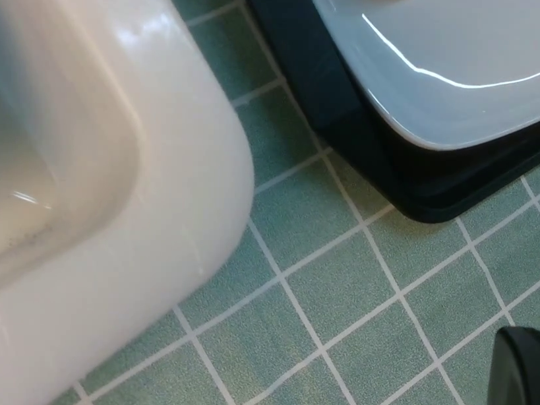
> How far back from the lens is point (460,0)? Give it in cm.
30.8 cm
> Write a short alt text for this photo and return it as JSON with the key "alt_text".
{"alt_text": "Close-up from above of two glossy containers on a surface with a grid pattern"}
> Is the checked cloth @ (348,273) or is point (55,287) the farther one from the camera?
the checked cloth @ (348,273)
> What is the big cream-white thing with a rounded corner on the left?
It looks like a glossy basin or dish with a wide, smooth rim.
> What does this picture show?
It shows a close view of parts of two shiny, round-cornered containers resting on a surface marked with a grid of lines.
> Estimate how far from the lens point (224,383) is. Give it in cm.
26.2 cm
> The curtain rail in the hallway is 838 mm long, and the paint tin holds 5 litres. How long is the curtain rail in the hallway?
The curtain rail in the hallway is 838 mm long.
